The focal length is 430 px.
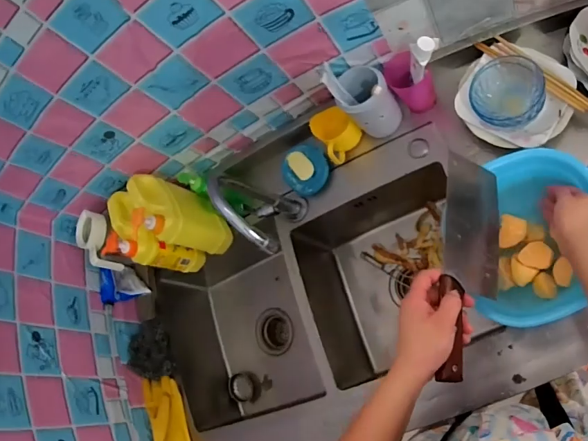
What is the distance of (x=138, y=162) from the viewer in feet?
2.846

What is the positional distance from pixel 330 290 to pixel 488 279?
1.343ft

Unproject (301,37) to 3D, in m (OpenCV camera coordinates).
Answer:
(-0.007, -0.288, 0.644)

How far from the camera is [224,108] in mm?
751

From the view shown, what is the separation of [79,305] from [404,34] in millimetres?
843

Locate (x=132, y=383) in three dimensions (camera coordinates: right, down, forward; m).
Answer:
(-0.400, 0.345, 0.880)

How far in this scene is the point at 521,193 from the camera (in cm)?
55.7

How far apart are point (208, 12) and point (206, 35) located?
41mm

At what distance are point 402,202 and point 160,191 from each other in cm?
51.4

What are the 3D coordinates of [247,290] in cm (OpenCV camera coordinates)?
(-12.7, 17.5, 109.9)

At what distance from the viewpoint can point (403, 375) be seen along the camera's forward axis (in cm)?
39.6

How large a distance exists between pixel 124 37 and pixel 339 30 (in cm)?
33.7

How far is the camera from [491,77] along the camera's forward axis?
0.615 metres

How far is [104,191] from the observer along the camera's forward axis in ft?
2.606

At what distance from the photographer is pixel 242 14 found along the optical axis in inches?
21.86

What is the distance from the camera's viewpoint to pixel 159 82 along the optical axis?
634 mm

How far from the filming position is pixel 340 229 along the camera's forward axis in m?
0.960
